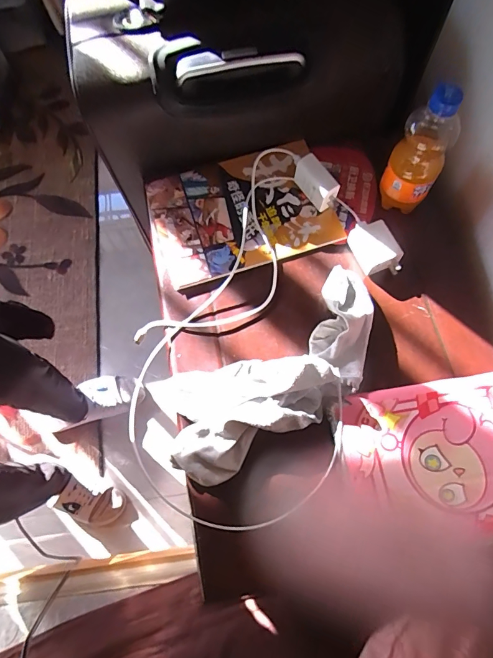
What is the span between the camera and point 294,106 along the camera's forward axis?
515mm

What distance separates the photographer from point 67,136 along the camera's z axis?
1.37 m

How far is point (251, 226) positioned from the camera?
0.53m

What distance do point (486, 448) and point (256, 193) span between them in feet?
1.39

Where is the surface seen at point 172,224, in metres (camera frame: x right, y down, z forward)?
(-0.099, -0.141, 0.536)

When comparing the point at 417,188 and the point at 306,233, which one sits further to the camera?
the point at 306,233

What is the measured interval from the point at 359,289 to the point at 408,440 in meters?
0.19

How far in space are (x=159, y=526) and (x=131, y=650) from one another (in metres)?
0.34

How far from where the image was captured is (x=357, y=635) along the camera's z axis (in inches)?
20.96

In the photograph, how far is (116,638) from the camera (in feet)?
1.92

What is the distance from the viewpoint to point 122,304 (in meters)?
1.13

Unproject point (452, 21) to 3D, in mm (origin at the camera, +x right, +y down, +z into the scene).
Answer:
(273, -406, 526)

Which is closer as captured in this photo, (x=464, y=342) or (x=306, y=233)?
(x=464, y=342)

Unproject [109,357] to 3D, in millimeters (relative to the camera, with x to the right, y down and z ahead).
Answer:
(-377, 81, 1091)

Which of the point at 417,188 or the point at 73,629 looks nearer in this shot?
the point at 417,188

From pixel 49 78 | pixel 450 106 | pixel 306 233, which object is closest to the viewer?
pixel 450 106

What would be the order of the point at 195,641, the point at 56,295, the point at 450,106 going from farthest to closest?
the point at 56,295 → the point at 195,641 → the point at 450,106

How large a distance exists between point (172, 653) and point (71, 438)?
57.9cm

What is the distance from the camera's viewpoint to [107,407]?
3.206ft

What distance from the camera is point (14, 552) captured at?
92.9cm

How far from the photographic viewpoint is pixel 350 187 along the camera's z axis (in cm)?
55.3

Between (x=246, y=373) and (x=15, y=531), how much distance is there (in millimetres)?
855

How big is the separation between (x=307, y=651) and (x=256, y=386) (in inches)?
16.60
